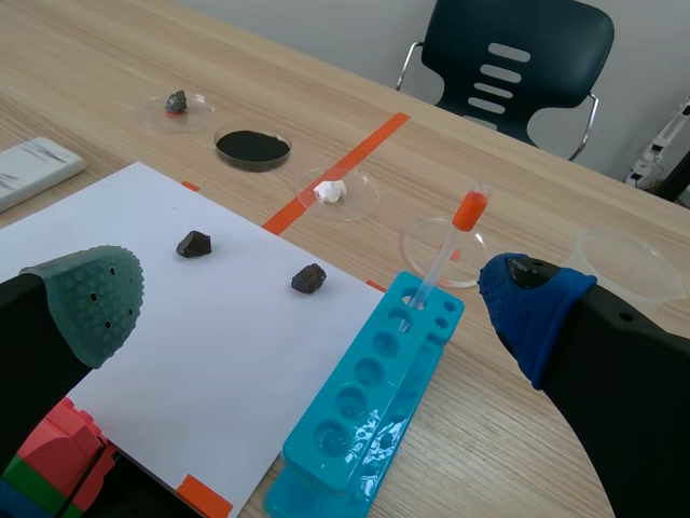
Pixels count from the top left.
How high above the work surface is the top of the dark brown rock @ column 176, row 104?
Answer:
2.1 centimeters
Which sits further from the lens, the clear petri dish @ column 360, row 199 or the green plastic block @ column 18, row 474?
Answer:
the clear petri dish
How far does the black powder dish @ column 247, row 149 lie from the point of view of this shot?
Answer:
49.3 centimeters
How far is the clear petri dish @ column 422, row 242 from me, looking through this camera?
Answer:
43.8 centimeters
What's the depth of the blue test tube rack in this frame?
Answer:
21.0 centimeters
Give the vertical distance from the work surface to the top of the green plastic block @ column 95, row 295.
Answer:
21.9 centimeters
